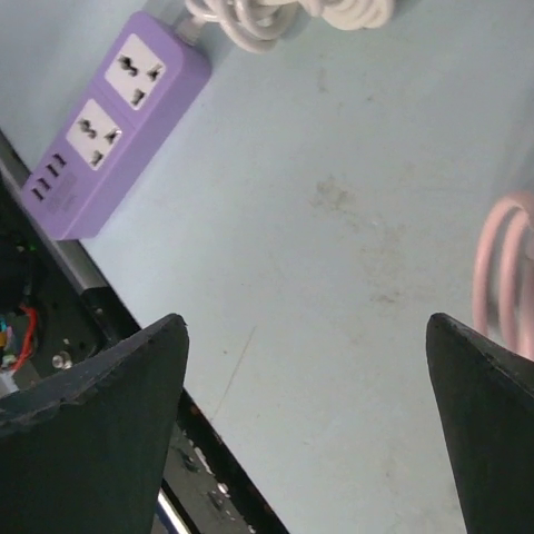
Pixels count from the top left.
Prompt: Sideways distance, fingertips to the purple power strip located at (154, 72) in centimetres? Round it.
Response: 9 left

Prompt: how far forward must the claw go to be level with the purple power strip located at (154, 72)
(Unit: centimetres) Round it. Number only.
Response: 19

